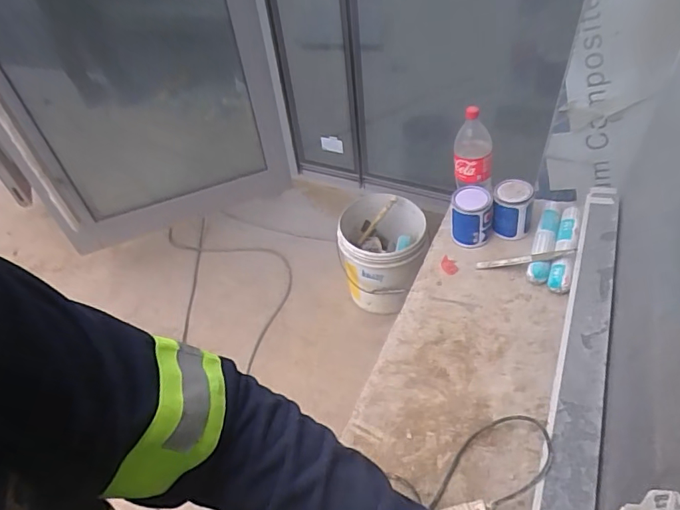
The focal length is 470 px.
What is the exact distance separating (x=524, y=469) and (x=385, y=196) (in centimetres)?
107.9

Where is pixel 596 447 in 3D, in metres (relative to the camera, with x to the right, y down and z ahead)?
(0.426, 0.320, 0.755)

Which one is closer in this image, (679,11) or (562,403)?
(562,403)

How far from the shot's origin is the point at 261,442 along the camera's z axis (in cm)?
33.8

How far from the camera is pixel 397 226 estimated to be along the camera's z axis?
172.0 cm

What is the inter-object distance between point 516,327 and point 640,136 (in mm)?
676

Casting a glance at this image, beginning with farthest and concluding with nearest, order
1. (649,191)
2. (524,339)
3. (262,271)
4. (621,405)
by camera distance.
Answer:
(262,271), (649,191), (524,339), (621,405)

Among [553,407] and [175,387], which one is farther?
[553,407]

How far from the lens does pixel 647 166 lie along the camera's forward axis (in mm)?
1216

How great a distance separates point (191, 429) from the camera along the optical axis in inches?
12.32

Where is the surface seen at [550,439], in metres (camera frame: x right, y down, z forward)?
(0.362, 0.317, 0.790)

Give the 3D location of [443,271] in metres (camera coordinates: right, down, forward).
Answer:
(0.262, 0.043, 1.170)

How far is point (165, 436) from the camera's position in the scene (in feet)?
0.994

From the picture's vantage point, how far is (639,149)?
1.229 meters

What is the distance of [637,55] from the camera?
1.157 m

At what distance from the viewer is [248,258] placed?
2125mm

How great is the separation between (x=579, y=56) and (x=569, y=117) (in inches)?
6.85

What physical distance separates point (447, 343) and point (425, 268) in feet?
0.776

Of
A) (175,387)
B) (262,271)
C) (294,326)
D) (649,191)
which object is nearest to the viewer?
(175,387)

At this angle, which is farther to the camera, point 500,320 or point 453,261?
point 453,261

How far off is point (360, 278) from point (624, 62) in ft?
3.292

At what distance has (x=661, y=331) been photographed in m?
0.848

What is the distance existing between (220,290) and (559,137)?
1.483m
